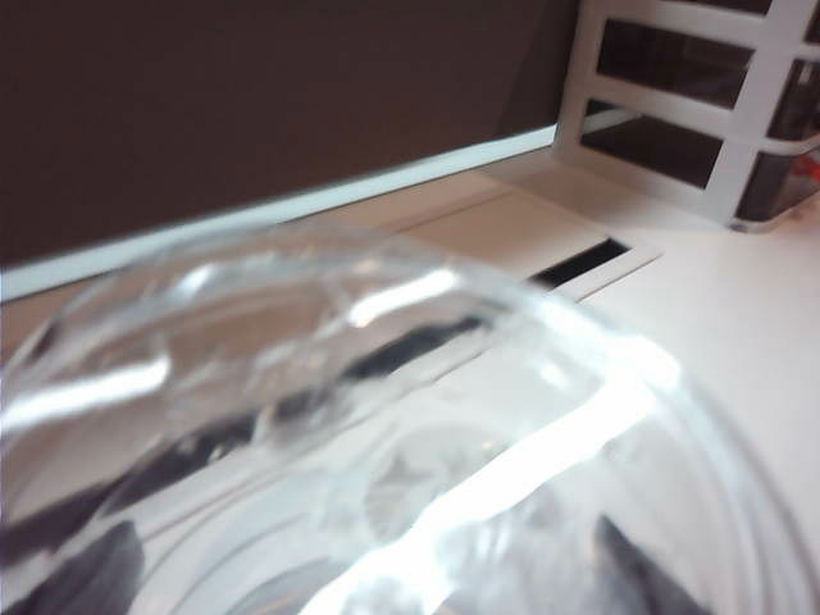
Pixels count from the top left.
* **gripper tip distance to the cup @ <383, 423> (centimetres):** 12.1
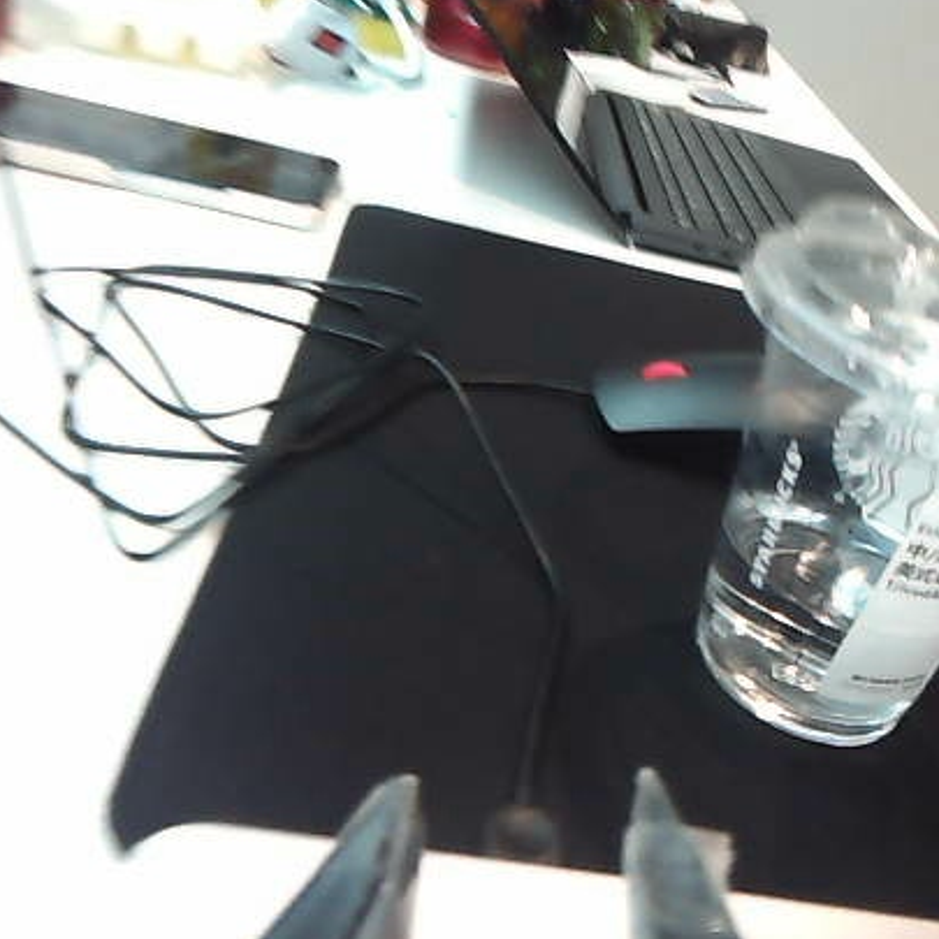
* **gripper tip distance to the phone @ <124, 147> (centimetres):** 43.7
